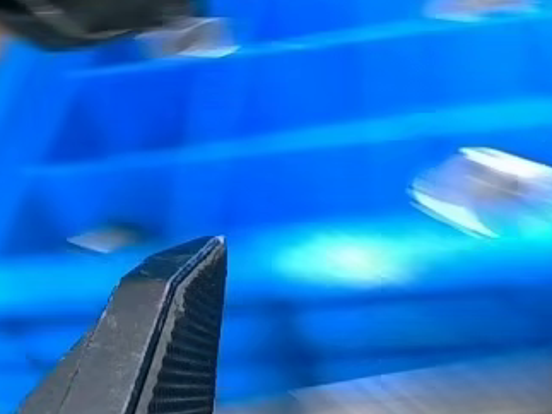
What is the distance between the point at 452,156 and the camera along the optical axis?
19.2cm

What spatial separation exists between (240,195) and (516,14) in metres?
0.110

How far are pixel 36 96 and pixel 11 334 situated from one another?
3.79 inches

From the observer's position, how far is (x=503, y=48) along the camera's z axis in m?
0.218

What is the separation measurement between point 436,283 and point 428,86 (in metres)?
0.106

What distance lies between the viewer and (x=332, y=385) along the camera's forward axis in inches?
6.43

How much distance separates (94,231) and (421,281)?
11.0cm

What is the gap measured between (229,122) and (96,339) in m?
0.164

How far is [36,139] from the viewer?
0.224 metres

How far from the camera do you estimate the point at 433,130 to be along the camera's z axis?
193mm

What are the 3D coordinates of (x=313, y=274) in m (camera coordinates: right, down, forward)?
(0.008, 0.014, 0.141)

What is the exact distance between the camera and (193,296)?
0.084m

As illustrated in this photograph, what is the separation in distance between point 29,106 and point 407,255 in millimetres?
147

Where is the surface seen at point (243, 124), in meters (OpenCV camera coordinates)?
(-0.011, -0.028, 0.232)

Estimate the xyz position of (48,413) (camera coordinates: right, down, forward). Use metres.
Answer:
(-0.022, 0.020, 0.067)

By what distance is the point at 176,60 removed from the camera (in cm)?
24.2

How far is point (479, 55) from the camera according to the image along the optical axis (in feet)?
0.722

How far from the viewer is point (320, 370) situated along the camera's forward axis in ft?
0.525
